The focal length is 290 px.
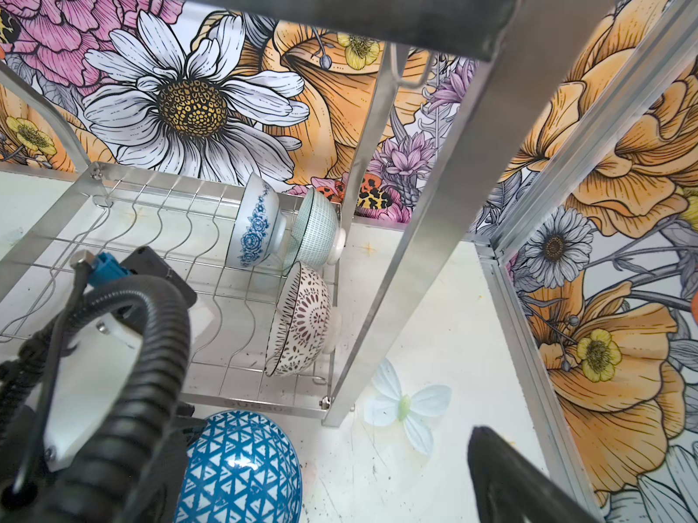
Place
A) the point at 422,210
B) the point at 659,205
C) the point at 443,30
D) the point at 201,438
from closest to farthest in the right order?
the point at 443,30
the point at 422,210
the point at 201,438
the point at 659,205

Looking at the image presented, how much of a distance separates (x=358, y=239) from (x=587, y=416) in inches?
15.54

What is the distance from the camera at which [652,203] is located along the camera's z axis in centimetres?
38.1

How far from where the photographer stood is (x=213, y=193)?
0.438 metres

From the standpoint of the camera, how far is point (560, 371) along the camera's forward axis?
0.457 metres

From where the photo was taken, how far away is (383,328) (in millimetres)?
170

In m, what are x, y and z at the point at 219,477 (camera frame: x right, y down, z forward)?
(-0.089, 0.138, 0.186)

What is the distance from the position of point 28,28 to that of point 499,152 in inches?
22.47

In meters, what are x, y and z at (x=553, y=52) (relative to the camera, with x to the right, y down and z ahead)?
(0.048, -0.046, 0.075)

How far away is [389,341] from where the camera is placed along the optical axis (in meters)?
0.179

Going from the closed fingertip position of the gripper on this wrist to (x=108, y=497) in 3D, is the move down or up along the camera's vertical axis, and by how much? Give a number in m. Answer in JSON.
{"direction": "up", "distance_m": 0.023}

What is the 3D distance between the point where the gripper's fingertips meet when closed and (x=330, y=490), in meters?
0.252

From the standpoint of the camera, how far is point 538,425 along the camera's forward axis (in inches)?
14.83

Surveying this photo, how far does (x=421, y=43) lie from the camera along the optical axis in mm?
73

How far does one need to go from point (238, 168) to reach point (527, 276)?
1.776 ft

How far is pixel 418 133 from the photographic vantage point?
1.523 ft

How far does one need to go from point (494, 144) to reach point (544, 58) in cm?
2.1

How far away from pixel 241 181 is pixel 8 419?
46.2 centimetres

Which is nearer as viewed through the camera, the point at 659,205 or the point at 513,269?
the point at 659,205

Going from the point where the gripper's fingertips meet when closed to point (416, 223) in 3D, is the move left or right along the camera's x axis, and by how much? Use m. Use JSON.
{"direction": "right", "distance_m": 0.034}

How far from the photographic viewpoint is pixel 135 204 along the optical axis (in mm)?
453

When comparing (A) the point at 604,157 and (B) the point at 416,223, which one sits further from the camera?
(A) the point at 604,157

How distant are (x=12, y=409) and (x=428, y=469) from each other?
34.4 cm

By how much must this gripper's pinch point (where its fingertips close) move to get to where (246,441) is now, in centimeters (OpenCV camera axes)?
(-6.9, 7.2, 11.8)

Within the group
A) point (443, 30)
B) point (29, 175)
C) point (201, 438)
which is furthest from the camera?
point (29, 175)

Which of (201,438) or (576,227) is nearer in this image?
(201,438)

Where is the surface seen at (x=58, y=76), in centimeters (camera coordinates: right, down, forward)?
(-40.5, -24.2, 38.9)
